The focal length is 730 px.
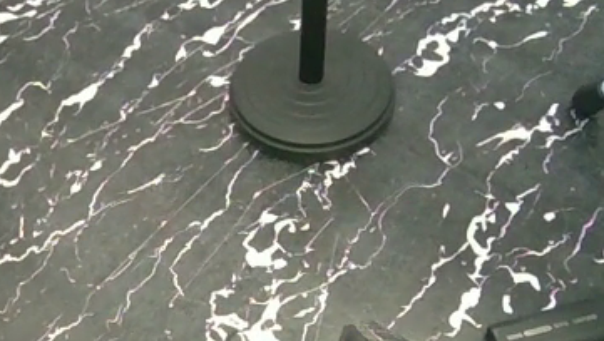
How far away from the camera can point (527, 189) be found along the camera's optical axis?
475mm

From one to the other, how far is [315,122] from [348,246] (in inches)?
3.47

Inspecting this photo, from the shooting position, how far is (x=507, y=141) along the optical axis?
19.62 inches

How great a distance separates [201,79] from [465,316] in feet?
0.812

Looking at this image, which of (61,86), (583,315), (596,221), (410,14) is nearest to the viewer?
(583,315)

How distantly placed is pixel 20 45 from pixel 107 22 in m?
0.071

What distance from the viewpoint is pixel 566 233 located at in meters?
0.456

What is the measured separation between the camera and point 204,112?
51.3cm

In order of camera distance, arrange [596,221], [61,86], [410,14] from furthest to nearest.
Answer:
1. [410,14]
2. [61,86]
3. [596,221]

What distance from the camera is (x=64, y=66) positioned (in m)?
0.543

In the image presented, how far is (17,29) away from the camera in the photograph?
0.567 meters

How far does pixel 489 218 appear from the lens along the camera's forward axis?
0.462 metres

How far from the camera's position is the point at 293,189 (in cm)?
47.3

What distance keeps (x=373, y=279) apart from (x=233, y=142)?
0.137 meters

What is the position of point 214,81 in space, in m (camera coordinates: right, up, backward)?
(-0.065, 0.064, -0.532)

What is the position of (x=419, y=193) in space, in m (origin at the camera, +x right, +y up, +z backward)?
(0.070, -0.015, -0.473)

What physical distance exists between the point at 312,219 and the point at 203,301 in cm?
8.7

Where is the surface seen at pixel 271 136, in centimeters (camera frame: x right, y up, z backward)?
(-2.1, 2.2, -48.2)

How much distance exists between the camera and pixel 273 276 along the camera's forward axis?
433 millimetres

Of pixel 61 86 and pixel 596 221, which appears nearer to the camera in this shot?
pixel 596 221

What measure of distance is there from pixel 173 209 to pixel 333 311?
0.401ft

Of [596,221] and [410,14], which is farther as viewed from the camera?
[410,14]

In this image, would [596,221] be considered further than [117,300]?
Yes
